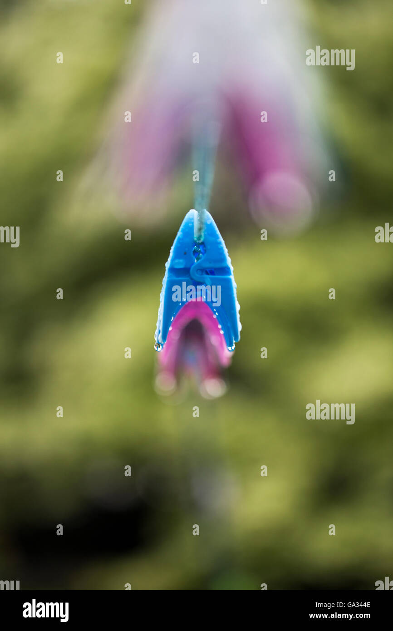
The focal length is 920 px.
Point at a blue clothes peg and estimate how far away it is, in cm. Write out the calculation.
Position in the image: (198, 273)
Opposite edges: (195, 210), (228, 349)
Apparent span = √((228 - 195)² + (349 - 210)²) = 143 px
Real span ≈ 7.4 cm
Distance from the camera = focal length × real span / apparent span = 920 × 7.4 / 143 = 47.6 cm
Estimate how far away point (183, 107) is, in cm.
50.2
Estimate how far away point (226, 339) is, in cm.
49.6
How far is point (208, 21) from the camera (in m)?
0.51
